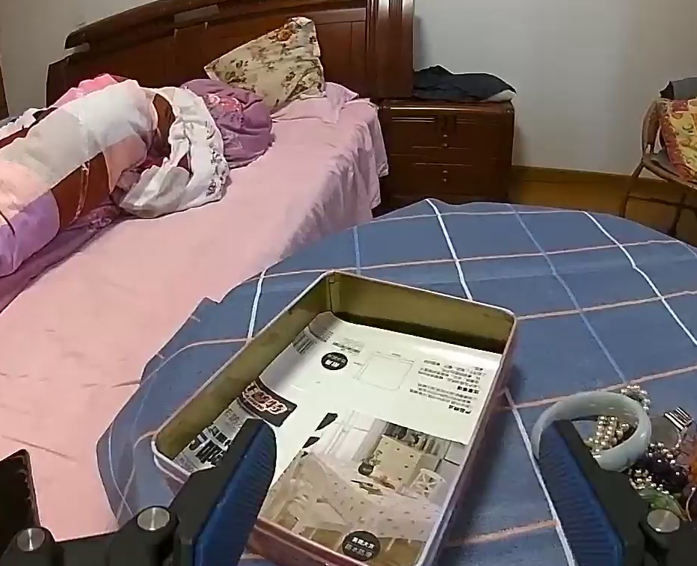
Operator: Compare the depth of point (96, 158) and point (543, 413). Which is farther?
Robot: point (96, 158)
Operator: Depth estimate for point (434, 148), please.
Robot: 1.769 metres
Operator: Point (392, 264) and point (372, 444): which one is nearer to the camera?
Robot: point (372, 444)
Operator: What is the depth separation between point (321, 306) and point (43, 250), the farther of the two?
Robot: 0.451 metres
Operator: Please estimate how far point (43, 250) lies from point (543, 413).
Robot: 0.956 metres
